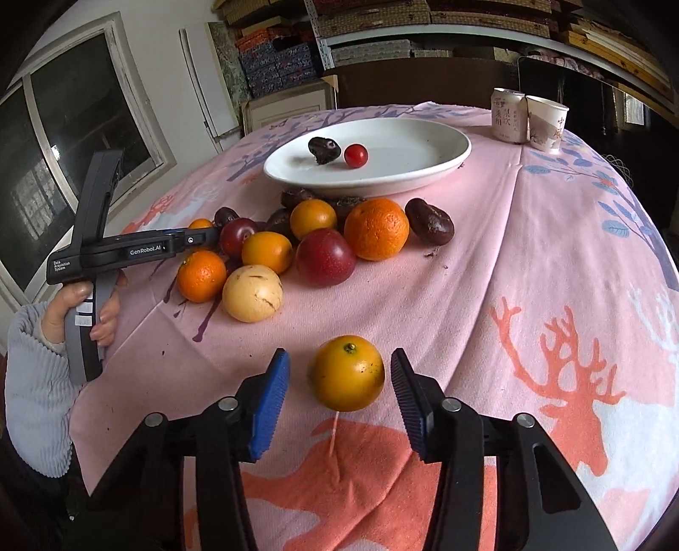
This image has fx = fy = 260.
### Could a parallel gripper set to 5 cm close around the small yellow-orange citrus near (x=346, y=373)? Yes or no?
Yes.

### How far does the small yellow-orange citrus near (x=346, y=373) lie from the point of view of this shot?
10.5 cm.

